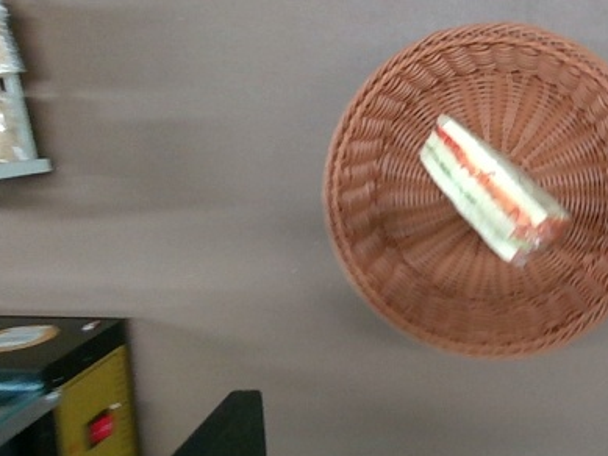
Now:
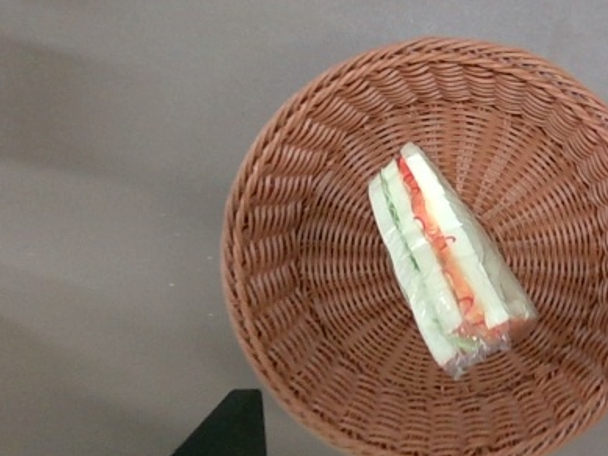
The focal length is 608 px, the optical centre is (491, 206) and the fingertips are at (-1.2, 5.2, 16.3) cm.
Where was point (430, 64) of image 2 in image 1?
[441, 52]
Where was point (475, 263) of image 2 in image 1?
[513, 184]
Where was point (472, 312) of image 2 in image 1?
[521, 218]
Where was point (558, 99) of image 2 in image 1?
[542, 50]
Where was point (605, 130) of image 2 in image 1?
[583, 64]
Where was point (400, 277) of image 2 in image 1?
[462, 211]
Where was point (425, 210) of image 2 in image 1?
[467, 159]
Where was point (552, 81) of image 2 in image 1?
[534, 39]
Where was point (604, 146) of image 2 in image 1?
[586, 76]
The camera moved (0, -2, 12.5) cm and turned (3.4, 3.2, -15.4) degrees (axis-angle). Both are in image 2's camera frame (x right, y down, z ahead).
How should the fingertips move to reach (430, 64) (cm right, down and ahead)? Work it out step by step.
In image 1: (441, 52)
Lens distortion: small, but the point shifts too little to triangulate reliably
Depth ≈ 38.4 cm
Right of the camera = (x - centre x) * depth / focal length = (430 - 491) * 38.4 / 608 = -3.9 cm
Down from the camera = (y - centre y) * depth / focal length = (64 - 206) * 38.4 / 608 = -9.0 cm
Offset = (right, down, depth) - fingertips = (-3.9, -9.0, 38.4) - (-1.2, 5.2, 16.3) = (-2.7, -14.2, 22.1) cm
Is that point where the fingertips would close? no
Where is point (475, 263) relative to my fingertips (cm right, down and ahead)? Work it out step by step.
In image 1: (513, 184)
Lens distortion: small
Corrected for the turn = (513, 184) rotated by (-3.4, -3.2, 15.4) degrees = (480, 222)
Shift in y = 222 - 263 = -41 px
Pixels from centre = 222 - 206 = 16 px
Depth = (focal length * move down - pixels from centre * move ahead) / shift = (608 * (-2) - 16 * 12.5) / (-41) = (-1216 - 200) / (-41) = -1416 / (-41) = 34.5 cm
Right of the camera = (x - centre x) * depth / focal length = (475 - 491) * 34.5 / 608 = -0.9 cm
Down from the camera = (y - centre y) * depth / focal length = (263 - 206) * 34.5 / 608 = 3.2 cm
Offset = (right, down, depth) - fingertips = (-0.9, 3.2, 34.5) - (-1.2, 5.2, 16.3) = (0.3, -2.0, 18.2) cm
Is that point where the fingertips would close? no
